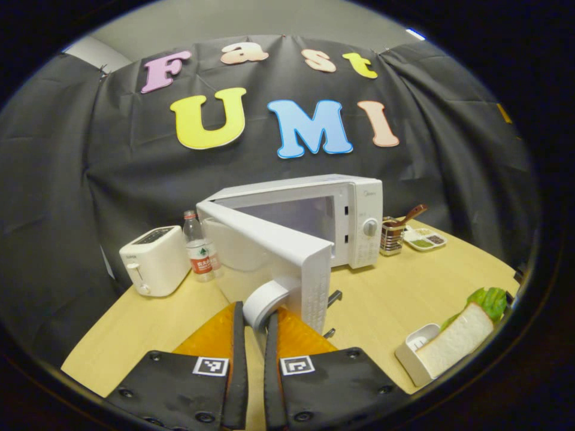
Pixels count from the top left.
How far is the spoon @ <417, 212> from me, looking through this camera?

460 millimeters

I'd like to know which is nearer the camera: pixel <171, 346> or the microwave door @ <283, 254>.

the microwave door @ <283, 254>

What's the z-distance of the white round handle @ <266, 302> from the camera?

124 millimeters

